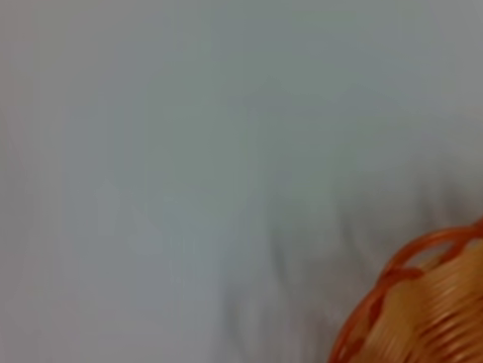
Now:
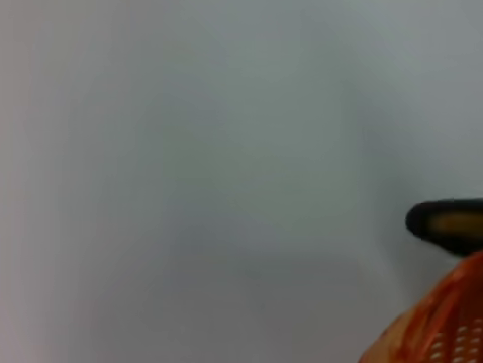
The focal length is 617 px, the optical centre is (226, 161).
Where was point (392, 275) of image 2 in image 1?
out of view
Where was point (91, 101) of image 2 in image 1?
out of view
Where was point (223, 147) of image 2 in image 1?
out of view
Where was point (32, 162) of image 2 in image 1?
out of view
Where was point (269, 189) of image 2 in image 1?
out of view
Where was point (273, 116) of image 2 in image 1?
out of view
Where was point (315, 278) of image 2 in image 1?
out of view
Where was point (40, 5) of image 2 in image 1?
out of view
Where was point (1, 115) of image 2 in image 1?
out of view
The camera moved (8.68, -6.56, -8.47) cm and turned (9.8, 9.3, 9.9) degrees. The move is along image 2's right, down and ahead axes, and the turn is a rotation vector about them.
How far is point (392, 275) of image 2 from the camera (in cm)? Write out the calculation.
Match in image 1: out of view, so can't triangulate
Depth ~ 31.5 cm
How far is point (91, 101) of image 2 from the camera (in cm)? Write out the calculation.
Match in image 1: out of view, so can't triangulate
Depth ~ 33.0 cm
